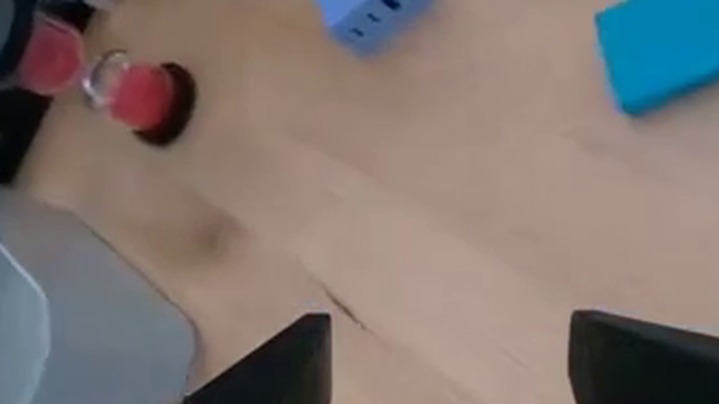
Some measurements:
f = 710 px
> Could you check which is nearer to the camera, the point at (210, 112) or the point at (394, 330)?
the point at (394, 330)
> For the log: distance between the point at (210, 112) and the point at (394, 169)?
approx. 125mm
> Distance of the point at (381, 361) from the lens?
approx. 273mm
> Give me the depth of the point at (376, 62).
approx. 310mm
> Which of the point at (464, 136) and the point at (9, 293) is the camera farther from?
the point at (9, 293)
